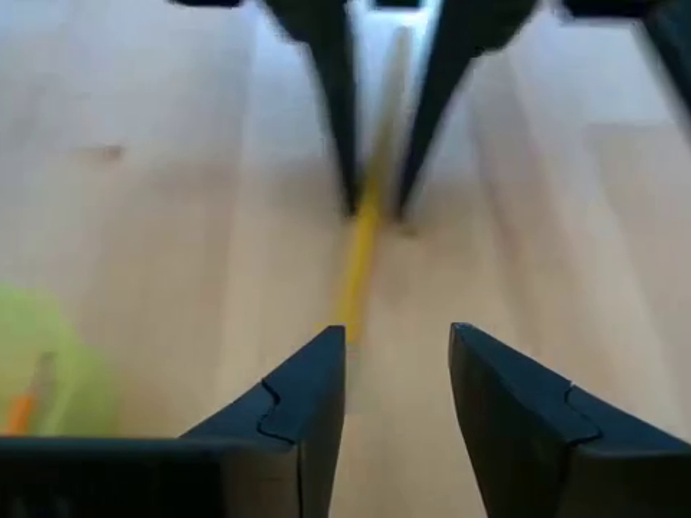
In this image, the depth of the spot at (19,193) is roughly 176 millimetres.
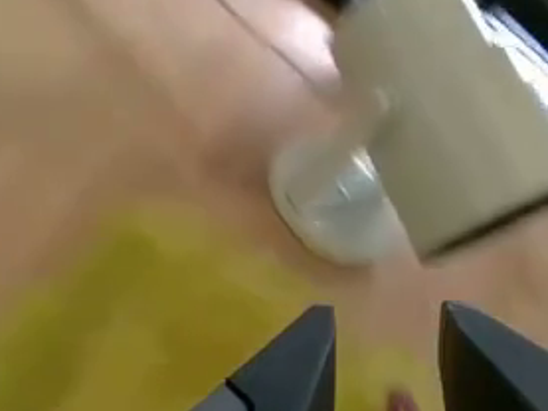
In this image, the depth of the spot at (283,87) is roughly 517 millimetres.
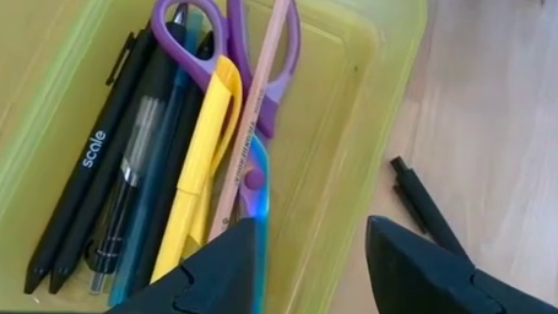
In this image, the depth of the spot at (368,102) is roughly 220 millimetres.
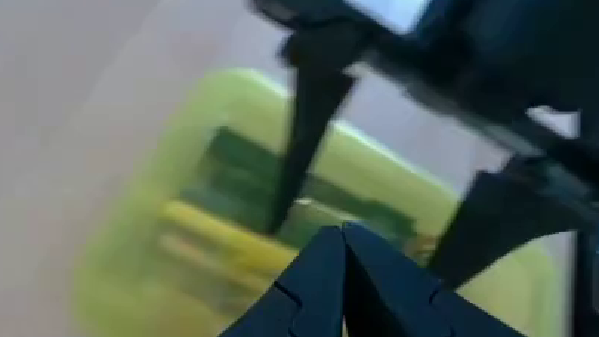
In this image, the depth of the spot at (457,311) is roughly 66 millimetres.
